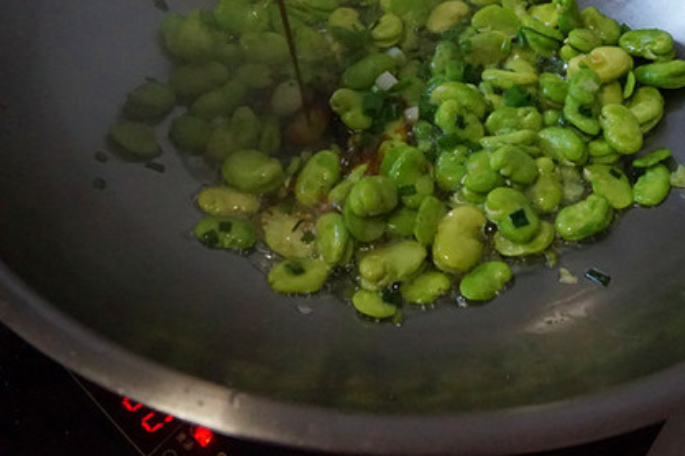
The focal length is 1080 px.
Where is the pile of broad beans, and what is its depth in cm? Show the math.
Position in the image: (406, 115)
Endpoints: (125, 105), (657, 120)
Apparent size = √((657 - 125)² + (120 - 105)²) = 532 px
True size ≈ 18.3 cm
Depth = focal length · true size / apparent size = 1080 · 18.3 / 532 = 37.2 cm
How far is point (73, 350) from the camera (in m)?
0.260
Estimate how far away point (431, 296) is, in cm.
33.1
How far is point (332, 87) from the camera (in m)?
0.390
